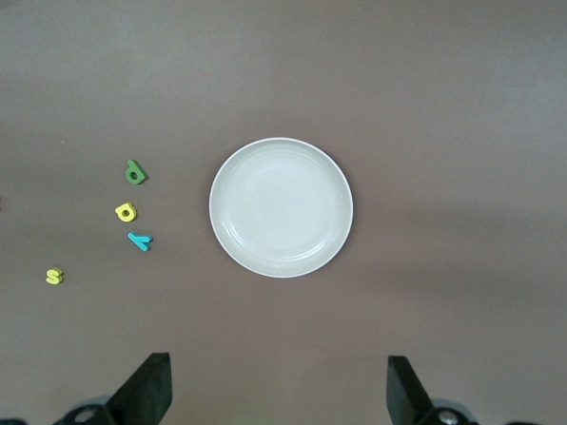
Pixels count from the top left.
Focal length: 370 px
Question: Tell me if the beige plate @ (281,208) is further right than the fingers. Return a boolean.
Answer: false

Question: In the image seen by the wrist camera, must the arm shift upward or downward to aim at the beige plate?
Answer: up

Question: How far must you still advance to be level with the beige plate, in centimeters? Just the number.
Answer: 37.3

